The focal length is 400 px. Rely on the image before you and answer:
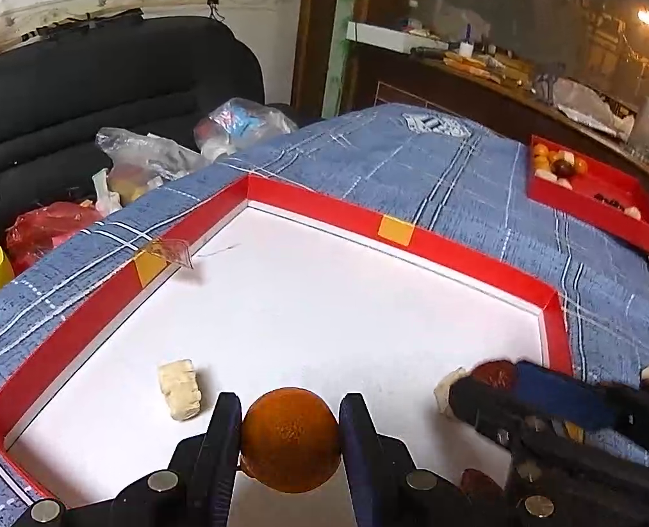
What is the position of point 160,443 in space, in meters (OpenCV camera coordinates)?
(-0.072, 0.079, 0.150)

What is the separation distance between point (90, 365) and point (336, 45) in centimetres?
143.9

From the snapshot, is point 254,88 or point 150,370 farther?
point 254,88

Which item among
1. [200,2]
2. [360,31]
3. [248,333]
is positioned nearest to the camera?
[248,333]

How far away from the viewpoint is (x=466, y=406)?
0.456ft

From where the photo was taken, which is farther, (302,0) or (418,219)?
(302,0)

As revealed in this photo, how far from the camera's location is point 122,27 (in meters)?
0.892

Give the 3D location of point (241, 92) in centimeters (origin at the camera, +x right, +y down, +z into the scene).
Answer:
(-25.4, -55.8, 117.1)

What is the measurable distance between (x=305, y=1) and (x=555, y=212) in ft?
3.816

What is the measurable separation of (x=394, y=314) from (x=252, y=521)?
0.501 ft

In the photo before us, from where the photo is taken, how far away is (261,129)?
3.000 ft

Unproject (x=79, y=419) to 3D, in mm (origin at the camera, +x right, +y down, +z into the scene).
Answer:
(-114, 71, 148)

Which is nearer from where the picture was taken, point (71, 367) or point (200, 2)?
point (71, 367)

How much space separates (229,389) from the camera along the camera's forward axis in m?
0.181

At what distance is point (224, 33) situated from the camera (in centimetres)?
107.0

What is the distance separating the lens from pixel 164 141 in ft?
2.673

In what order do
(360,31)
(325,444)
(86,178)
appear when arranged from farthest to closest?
(360,31) > (86,178) > (325,444)

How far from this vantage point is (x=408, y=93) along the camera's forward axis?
1043 mm

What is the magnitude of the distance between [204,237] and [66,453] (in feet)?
0.560

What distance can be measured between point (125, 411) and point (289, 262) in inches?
5.79

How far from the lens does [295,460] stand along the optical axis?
0.326ft

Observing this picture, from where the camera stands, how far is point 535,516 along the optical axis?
2.31 inches

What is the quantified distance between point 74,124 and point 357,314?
96.5 cm
